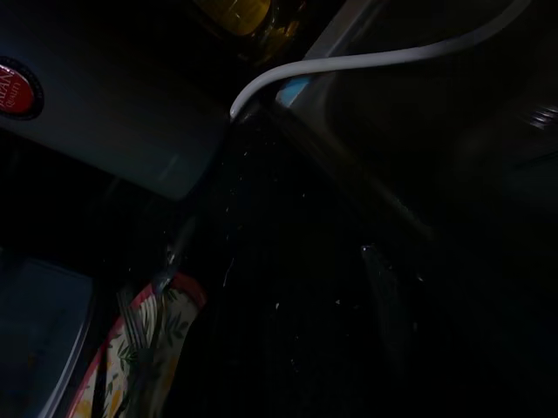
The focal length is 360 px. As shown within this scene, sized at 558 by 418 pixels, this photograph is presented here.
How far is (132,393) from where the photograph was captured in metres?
0.232

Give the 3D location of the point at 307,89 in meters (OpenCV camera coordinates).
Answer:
(0.022, -0.109, 0.328)

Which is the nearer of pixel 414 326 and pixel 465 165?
pixel 414 326

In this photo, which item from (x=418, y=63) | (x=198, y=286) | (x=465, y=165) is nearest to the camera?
(x=198, y=286)

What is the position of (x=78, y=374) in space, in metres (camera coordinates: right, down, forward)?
(-0.201, 0.164, 0.342)

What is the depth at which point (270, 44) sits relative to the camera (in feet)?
1.143

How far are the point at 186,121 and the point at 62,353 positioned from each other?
262 millimetres

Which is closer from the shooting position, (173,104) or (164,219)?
(173,104)

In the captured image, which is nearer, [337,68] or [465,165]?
[337,68]

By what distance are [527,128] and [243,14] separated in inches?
11.57

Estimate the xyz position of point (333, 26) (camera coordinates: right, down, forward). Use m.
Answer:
(0.045, -0.165, 0.322)

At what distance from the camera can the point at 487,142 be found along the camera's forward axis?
1.167 ft

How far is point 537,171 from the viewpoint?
322 millimetres

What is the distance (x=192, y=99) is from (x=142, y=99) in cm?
4.6

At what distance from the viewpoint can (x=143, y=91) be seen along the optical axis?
0.291 m

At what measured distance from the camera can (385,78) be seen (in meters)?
0.314

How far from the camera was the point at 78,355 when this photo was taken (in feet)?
1.134

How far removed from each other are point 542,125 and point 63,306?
0.517 meters

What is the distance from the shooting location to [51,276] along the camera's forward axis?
0.397m

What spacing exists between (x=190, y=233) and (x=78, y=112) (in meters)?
0.127

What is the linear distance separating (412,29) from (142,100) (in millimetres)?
242

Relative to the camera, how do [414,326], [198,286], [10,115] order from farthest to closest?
[10,115] → [198,286] → [414,326]

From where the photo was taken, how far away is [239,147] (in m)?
0.307
